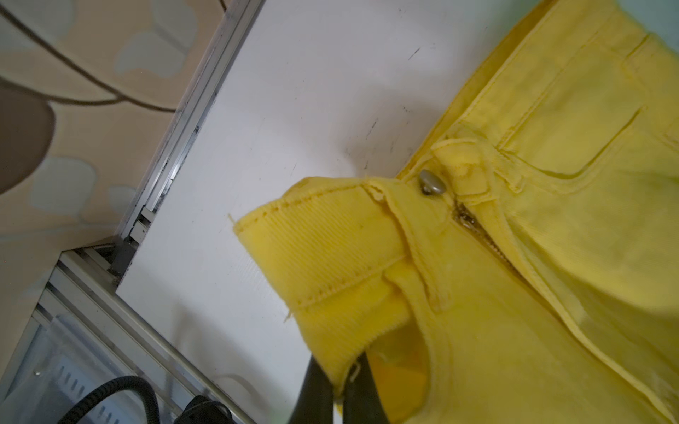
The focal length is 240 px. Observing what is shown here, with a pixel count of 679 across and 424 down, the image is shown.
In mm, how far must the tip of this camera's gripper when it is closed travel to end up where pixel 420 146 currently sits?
164

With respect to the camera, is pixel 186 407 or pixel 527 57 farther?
pixel 186 407

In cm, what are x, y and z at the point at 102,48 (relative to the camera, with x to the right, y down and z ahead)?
(-20.8, -13.4, 20.9)

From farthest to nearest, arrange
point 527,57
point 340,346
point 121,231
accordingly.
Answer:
point 121,231 → point 527,57 → point 340,346

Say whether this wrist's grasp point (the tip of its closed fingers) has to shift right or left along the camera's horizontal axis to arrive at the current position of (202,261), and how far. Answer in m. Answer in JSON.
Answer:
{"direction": "left", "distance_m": 0.142}

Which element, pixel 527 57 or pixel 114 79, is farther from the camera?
pixel 114 79

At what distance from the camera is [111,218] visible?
309 millimetres

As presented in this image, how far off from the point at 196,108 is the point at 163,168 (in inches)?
2.97

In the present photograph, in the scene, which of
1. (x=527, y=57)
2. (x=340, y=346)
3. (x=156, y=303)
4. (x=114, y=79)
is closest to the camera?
(x=340, y=346)

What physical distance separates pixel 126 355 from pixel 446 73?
1.400 feet

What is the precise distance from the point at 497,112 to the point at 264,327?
0.880 feet

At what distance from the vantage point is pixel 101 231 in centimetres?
30.9

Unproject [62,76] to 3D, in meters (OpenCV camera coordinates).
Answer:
(-0.231, -0.106, 0.198)

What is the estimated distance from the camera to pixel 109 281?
27.9cm

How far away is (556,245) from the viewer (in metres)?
0.169

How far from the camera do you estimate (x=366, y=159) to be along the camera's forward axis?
0.700 ft

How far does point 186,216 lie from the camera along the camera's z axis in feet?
0.822

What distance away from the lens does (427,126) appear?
0.202 meters

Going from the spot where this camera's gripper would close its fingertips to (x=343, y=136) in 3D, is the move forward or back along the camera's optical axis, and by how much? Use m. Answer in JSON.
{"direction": "forward", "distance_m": 0.122}

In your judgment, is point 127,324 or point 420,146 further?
point 127,324

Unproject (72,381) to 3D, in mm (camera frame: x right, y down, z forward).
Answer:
(-316, 189, 281)

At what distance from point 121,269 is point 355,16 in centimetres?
36.1

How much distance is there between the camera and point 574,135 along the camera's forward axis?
0.165 metres

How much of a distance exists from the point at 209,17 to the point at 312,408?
0.350 m

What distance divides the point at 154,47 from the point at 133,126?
83 millimetres

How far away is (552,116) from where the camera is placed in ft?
0.540

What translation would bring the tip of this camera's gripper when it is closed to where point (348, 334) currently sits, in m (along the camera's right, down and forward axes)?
(0.004, -0.014, -0.019)
